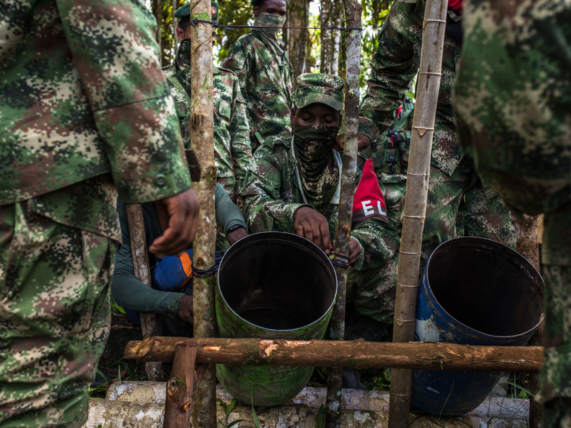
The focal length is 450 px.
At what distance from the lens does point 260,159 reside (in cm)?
317

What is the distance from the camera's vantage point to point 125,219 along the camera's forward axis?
2.87 m

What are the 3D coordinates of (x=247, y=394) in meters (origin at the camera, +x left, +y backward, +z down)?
(0.18, -2.14, 0.86)

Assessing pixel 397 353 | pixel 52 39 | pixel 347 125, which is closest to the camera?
pixel 52 39

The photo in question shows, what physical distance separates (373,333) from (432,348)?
1.32 m

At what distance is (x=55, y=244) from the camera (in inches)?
45.0

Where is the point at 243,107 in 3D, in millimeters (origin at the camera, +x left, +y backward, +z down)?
(398, -4301, -1026)

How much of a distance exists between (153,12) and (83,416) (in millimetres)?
9760

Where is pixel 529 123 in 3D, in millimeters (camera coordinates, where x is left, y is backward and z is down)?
(-430, -777, -160)

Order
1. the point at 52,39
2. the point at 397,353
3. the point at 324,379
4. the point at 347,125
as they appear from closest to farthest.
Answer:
the point at 52,39
the point at 397,353
the point at 347,125
the point at 324,379

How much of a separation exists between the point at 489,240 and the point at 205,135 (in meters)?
1.49

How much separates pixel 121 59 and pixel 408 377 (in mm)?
1773

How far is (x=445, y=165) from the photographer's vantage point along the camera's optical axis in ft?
8.21

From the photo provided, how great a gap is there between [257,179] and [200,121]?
1126 mm

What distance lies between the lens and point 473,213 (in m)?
2.82

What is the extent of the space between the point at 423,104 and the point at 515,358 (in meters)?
1.09

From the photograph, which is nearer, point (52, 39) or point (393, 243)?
point (52, 39)

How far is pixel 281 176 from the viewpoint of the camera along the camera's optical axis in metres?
3.22

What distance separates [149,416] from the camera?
228 centimetres

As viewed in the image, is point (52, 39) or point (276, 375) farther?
point (276, 375)

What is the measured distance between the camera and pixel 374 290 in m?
2.91

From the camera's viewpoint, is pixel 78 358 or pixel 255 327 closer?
pixel 78 358

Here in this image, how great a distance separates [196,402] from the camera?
206 cm
